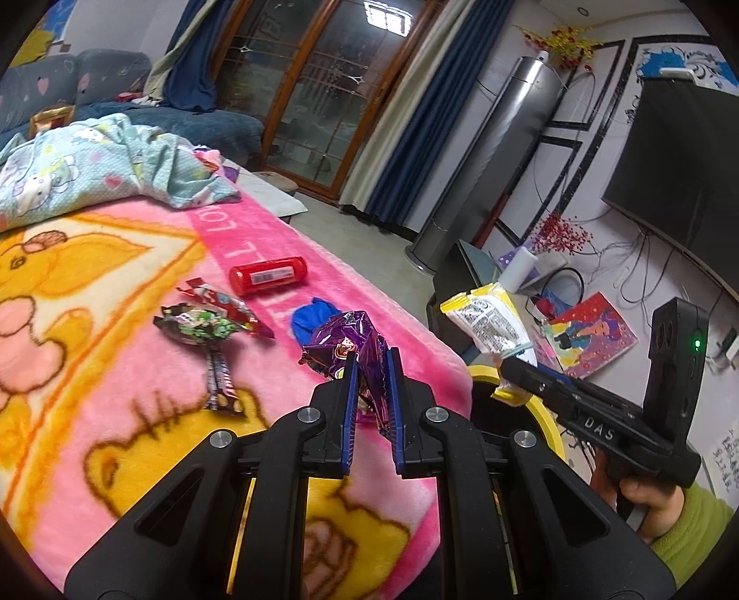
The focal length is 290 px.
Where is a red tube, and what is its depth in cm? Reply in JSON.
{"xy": [252, 278], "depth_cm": 28.2}
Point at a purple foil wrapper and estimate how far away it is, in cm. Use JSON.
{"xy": [350, 332], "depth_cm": 13.8}
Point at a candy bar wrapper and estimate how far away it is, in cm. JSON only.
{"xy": [232, 307], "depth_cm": 24.6}
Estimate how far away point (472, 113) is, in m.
1.764
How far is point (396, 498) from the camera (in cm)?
18.2
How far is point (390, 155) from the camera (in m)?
1.885
